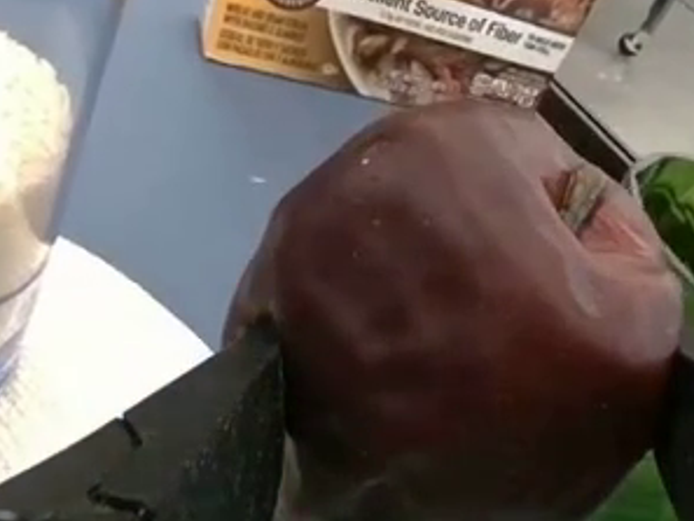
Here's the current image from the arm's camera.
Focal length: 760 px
How far into the scene is point <153, 174>, counting from the camera?
29 centimeters

For this photo, is point <85, 171> or point <314, 426> closer to the camera?
point <314, 426>

the camera and point <683, 237> more than 10 centimeters apart? Write 1 for yes and 0 for no.
1

Do you think point <606, 260> or point <604, 92> is closer to the camera?
point <606, 260>

Looking at this photo, what's the depth of point <496, 115>?
10 centimeters

Let me check the distance from point <153, 174> to point <604, 92>.
302 centimeters

